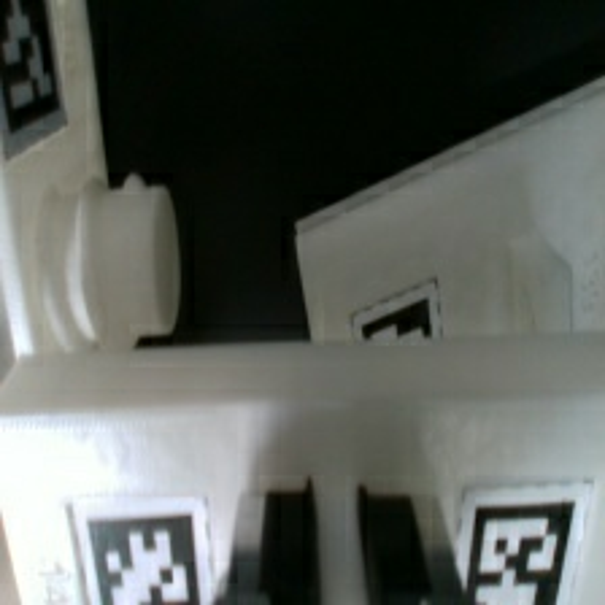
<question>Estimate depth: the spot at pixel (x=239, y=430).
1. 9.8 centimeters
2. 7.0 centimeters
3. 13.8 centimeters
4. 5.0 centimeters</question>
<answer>2</answer>
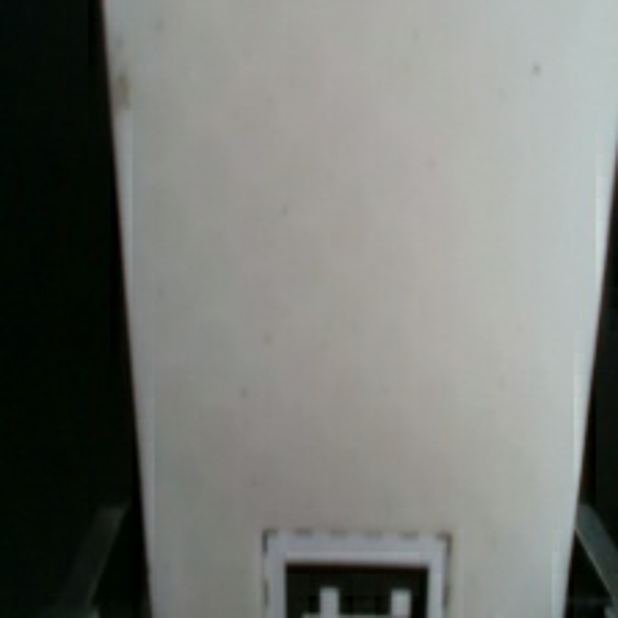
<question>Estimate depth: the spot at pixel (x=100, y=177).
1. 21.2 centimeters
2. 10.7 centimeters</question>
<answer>1</answer>
